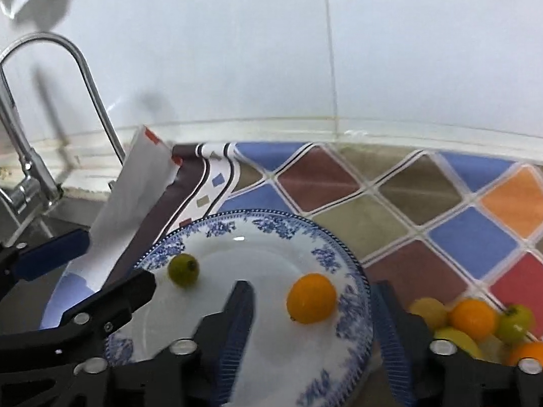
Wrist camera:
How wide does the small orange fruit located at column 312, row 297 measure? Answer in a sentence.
To grasp the small orange fruit located at column 312, row 297, the gripper must open about 3.4 centimetres.
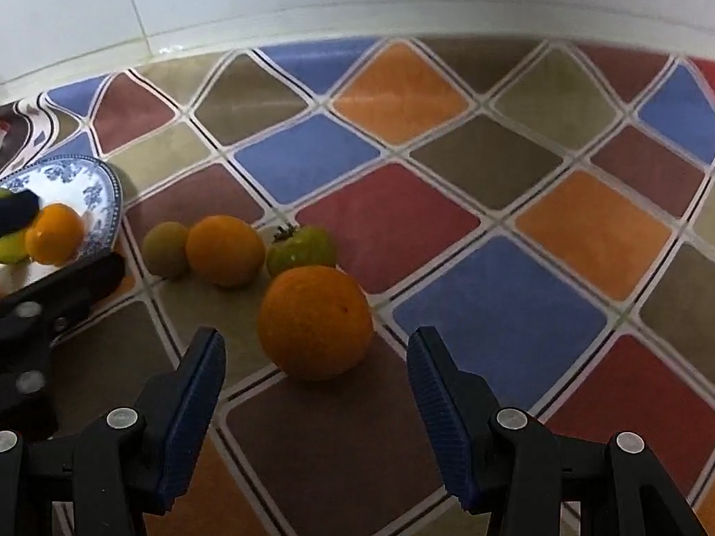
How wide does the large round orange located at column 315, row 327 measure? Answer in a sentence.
To grasp the large round orange located at column 315, row 327, the gripper must open about 3.9 centimetres.
